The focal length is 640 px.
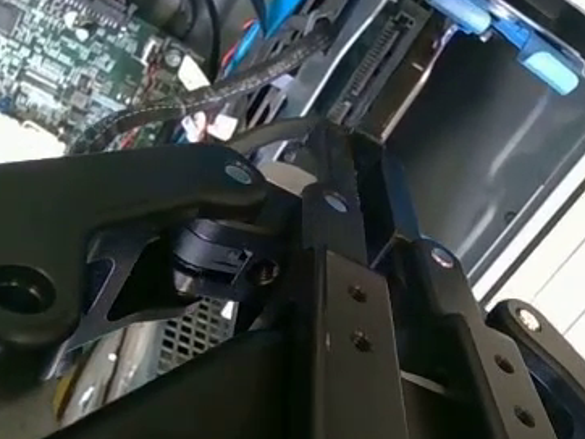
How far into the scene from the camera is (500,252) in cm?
18.7

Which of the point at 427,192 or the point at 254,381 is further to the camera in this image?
the point at 427,192

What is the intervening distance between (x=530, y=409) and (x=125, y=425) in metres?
0.052

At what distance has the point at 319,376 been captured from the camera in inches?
3.00

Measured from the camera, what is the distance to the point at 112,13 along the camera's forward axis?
0.283 meters

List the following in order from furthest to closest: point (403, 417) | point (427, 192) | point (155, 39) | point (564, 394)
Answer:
point (155, 39)
point (427, 192)
point (564, 394)
point (403, 417)

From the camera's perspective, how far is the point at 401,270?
0.398 ft

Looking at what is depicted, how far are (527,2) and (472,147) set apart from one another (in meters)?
0.078

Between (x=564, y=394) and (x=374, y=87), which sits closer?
(x=564, y=394)

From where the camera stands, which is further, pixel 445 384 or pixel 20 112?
pixel 20 112

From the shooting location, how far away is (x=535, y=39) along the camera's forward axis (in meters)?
0.165

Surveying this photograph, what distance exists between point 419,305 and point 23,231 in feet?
0.212

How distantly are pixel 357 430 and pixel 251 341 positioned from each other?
22mm

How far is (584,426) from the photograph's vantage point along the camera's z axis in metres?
0.098

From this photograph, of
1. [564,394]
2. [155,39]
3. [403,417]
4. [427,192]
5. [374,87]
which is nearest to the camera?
[403,417]

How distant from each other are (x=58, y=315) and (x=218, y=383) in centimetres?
2.1

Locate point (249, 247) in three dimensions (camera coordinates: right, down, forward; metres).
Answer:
(-0.007, 0.005, 0.110)

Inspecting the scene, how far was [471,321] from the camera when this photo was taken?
0.335ft

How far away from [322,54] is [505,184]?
0.073 metres

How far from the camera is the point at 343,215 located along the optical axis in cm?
11.7

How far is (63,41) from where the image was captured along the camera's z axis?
29.2cm

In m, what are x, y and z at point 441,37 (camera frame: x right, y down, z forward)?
(0.040, -0.049, 0.169)

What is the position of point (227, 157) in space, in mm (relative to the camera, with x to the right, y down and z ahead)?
(-11, -11, 114)
